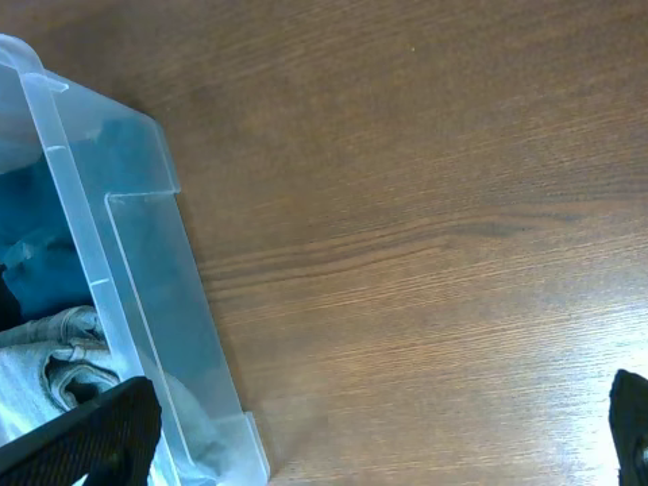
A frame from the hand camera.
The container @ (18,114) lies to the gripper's left.
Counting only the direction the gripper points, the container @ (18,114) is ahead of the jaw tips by 25 centimetres.
